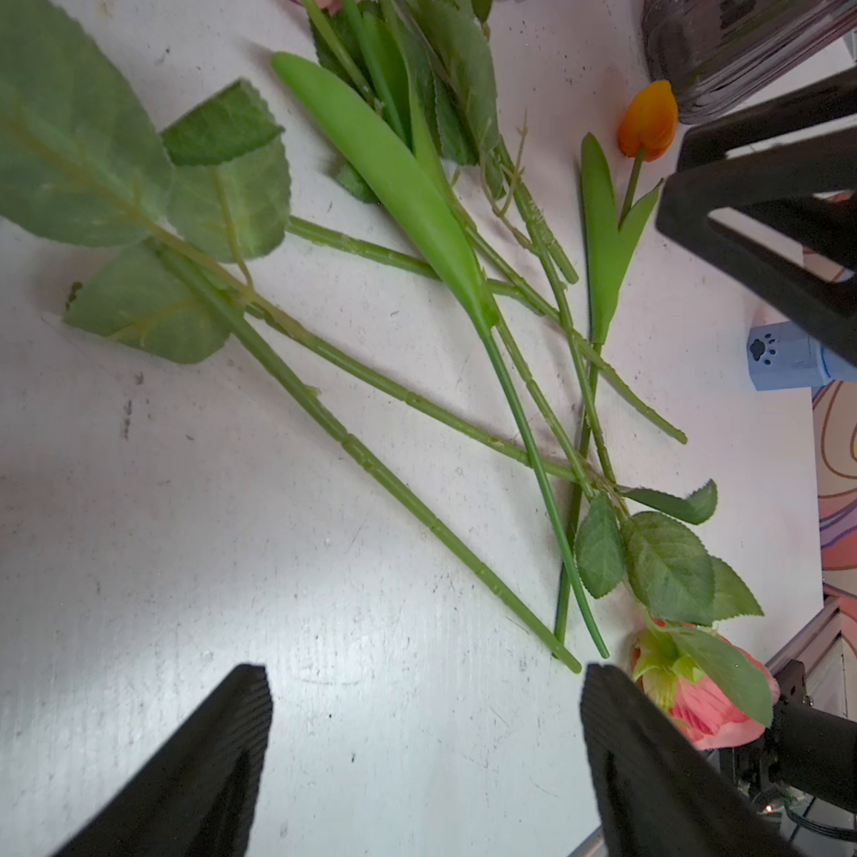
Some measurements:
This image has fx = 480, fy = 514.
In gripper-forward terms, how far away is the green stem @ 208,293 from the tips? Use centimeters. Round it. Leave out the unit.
7
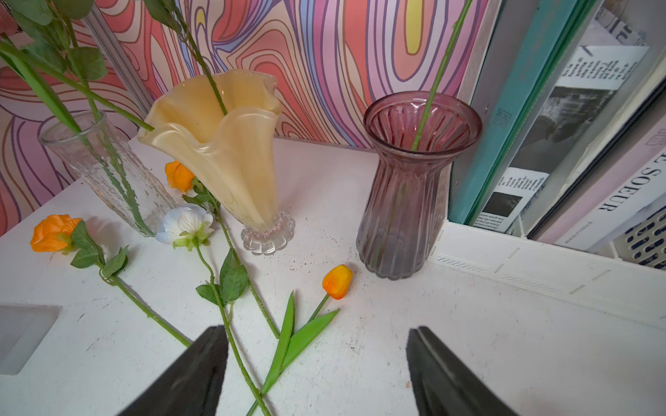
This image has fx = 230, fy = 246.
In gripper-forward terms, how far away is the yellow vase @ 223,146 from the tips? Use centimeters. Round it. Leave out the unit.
15
